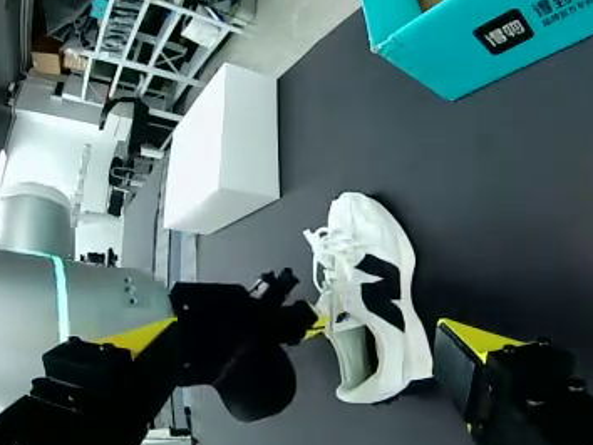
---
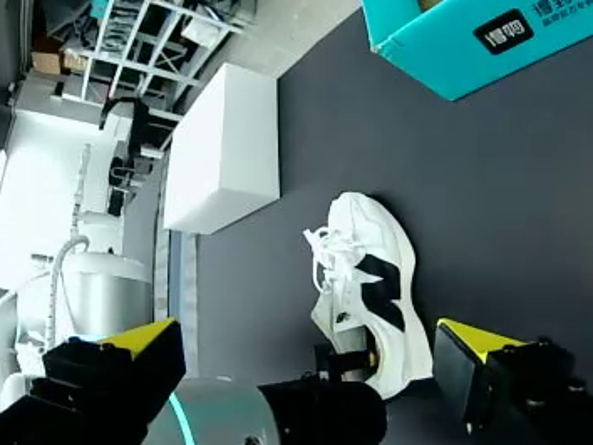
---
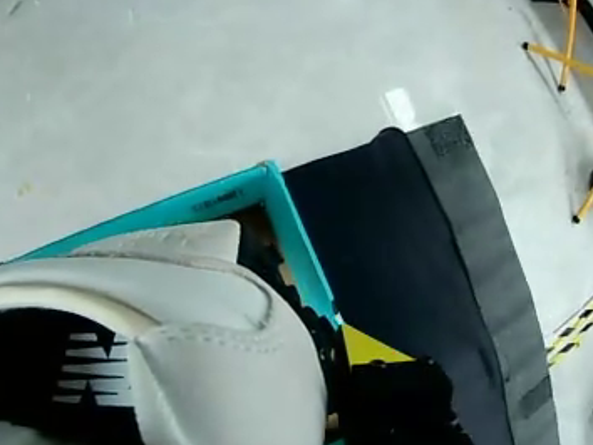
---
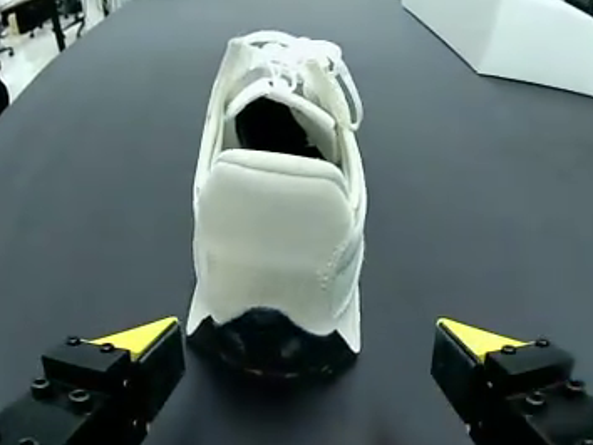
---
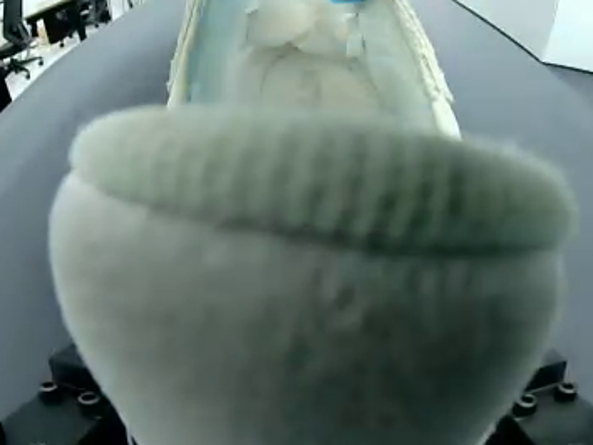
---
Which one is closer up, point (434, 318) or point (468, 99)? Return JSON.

{"answer": "point (434, 318)"}

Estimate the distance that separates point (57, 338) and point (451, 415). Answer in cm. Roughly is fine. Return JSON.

{"answer_cm": 16}

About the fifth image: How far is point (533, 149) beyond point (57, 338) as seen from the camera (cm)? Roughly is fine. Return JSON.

{"answer_cm": 8}

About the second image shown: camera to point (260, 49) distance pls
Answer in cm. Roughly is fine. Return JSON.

{"answer_cm": 277}

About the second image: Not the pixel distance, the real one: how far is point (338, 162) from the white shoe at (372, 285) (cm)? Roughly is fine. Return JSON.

{"answer_cm": 25}

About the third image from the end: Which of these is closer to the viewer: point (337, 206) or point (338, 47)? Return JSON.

{"answer": "point (337, 206)"}

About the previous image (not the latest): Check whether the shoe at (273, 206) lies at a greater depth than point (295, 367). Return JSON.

{"answer": false}

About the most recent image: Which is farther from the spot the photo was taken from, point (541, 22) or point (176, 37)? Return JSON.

{"answer": "point (176, 37)"}

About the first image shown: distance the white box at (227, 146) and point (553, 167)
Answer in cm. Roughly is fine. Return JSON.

{"answer_cm": 56}

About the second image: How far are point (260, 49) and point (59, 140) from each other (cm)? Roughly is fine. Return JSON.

{"answer_cm": 306}

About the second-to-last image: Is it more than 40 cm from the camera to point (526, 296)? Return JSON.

{"answer": false}

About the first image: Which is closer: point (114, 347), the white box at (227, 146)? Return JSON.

{"answer": "point (114, 347)"}

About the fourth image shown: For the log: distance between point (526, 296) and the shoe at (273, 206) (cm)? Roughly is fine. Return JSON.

{"answer_cm": 20}

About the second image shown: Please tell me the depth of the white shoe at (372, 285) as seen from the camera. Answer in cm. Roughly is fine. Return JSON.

{"answer_cm": 41}

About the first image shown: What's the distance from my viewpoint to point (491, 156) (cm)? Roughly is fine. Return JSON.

{"answer_cm": 37}

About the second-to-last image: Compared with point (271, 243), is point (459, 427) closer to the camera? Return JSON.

{"answer": false}

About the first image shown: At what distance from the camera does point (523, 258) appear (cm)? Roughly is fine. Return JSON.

{"answer_cm": 32}

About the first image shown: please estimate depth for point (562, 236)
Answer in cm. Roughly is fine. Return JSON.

{"answer_cm": 29}

